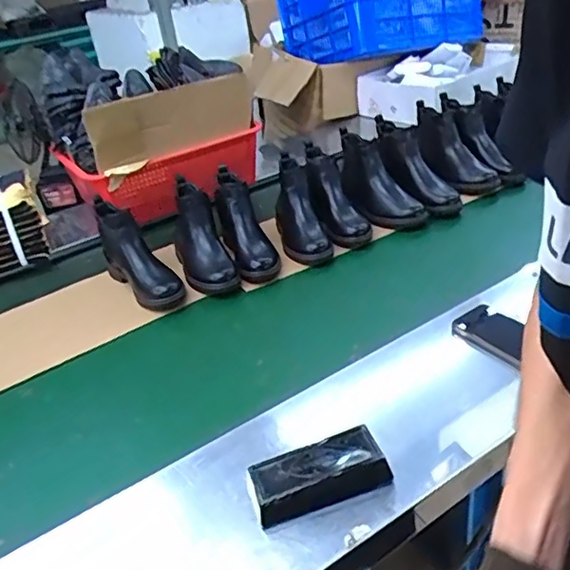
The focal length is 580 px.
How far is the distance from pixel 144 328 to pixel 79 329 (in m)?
0.330

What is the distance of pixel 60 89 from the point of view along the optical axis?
1197mm

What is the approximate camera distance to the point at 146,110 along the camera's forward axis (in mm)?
1160

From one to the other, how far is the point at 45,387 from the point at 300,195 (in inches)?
23.47

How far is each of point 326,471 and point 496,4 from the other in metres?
1.909

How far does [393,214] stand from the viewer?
48.64 inches

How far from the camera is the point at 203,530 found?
0.648 m

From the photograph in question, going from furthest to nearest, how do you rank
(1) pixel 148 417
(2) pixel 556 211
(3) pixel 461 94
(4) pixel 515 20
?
(4) pixel 515 20
(3) pixel 461 94
(1) pixel 148 417
(2) pixel 556 211

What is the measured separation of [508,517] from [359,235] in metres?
0.798

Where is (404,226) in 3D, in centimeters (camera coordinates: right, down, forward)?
(25.2, -12.4, 122.1)

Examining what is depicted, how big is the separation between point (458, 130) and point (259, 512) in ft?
3.286

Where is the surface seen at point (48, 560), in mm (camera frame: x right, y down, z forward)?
(-258, 301, 631)

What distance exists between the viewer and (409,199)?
3.919 ft

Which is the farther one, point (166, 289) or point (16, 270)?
point (16, 270)

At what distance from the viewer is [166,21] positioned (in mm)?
1459

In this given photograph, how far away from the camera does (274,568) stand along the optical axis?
59.2cm

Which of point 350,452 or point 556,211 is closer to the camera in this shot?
point 556,211

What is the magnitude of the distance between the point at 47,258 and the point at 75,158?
8.84 inches

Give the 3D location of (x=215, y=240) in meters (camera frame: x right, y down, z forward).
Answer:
(-0.131, -0.083, 1.086)

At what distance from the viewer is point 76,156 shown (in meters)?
1.224

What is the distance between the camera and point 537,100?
320 millimetres

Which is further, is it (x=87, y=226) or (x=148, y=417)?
(x=87, y=226)

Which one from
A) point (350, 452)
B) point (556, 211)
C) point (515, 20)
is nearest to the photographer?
point (556, 211)
